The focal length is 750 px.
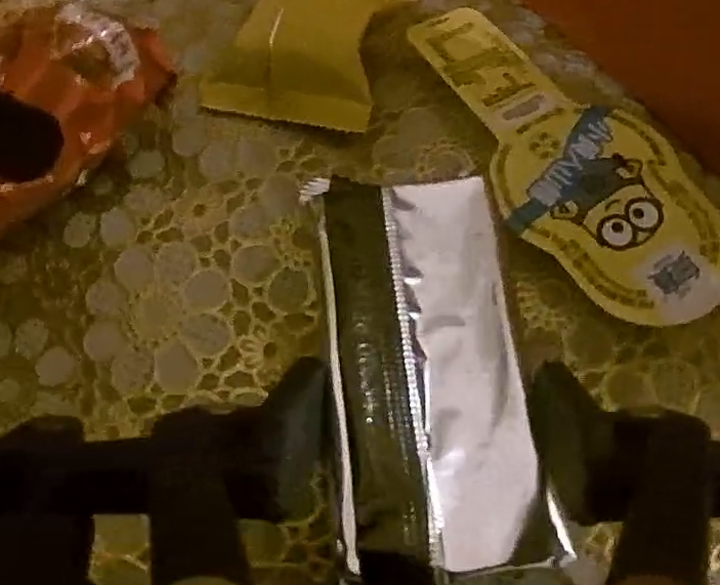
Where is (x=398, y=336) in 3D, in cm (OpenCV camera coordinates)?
(0.8, 0.9, 15.4)

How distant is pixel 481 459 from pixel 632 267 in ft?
0.23

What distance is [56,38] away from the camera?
0.20 meters

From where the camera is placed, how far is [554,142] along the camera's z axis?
201mm

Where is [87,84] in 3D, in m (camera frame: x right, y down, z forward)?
(-0.077, -0.055, 0.197)

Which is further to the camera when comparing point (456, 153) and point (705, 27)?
point (456, 153)

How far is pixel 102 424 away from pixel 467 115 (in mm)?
135

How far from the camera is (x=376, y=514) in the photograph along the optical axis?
13.7 cm

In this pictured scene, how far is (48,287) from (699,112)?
0.19m

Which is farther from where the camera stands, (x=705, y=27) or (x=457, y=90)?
(x=457, y=90)

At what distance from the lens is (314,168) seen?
0.22 metres

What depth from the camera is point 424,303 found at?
158 millimetres

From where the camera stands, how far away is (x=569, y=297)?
0.625 ft

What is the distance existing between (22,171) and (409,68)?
121 mm

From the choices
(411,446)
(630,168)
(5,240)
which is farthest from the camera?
(5,240)

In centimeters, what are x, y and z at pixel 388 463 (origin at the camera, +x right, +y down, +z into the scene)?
(0.5, 3.2, 14.1)

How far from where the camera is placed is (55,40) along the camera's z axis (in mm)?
196

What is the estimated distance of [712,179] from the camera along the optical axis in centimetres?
20.1

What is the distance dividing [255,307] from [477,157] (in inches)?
2.95

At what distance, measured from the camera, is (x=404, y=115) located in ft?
0.73

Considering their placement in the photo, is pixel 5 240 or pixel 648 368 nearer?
pixel 648 368

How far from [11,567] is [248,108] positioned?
0.18 meters

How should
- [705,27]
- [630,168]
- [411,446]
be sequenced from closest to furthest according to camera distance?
[411,446] → [705,27] → [630,168]
